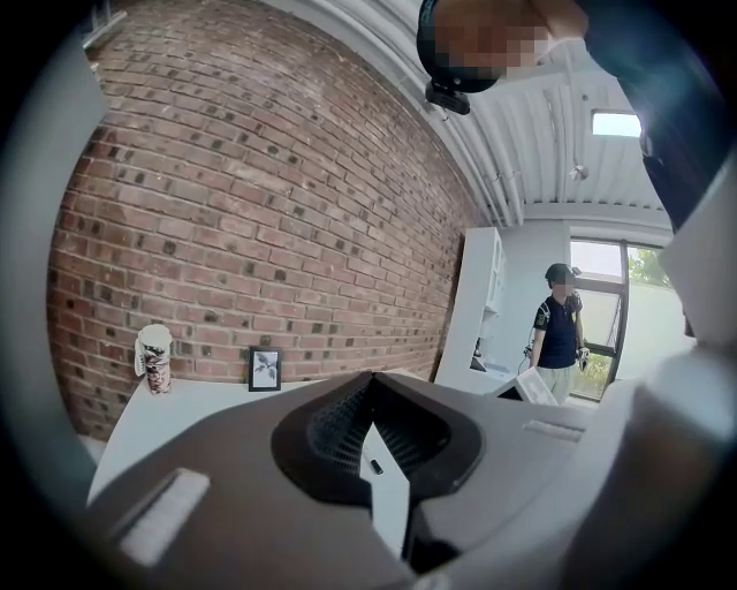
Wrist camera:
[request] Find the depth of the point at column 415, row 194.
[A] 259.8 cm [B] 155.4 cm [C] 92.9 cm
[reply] C
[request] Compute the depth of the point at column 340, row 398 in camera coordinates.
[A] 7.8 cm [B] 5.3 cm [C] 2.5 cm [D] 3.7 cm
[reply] A
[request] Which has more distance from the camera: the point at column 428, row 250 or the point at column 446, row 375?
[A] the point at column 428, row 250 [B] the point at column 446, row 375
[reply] B
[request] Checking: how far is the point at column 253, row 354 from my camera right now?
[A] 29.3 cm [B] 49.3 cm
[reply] B
